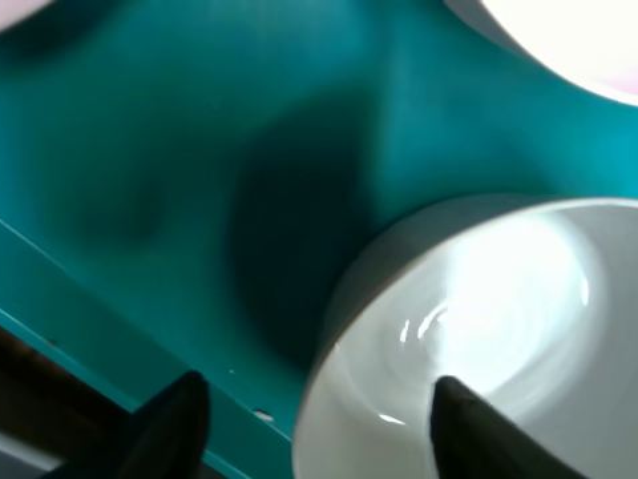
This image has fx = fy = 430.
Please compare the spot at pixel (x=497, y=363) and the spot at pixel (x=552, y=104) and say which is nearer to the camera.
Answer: The spot at pixel (x=552, y=104)
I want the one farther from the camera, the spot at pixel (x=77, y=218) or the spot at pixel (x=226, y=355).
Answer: The spot at pixel (x=226, y=355)
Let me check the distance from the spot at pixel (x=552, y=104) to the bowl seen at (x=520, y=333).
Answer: 7.5 centimetres
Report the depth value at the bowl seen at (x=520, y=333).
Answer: 14.6 centimetres
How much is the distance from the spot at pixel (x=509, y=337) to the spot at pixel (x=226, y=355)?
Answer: 9.6 centimetres
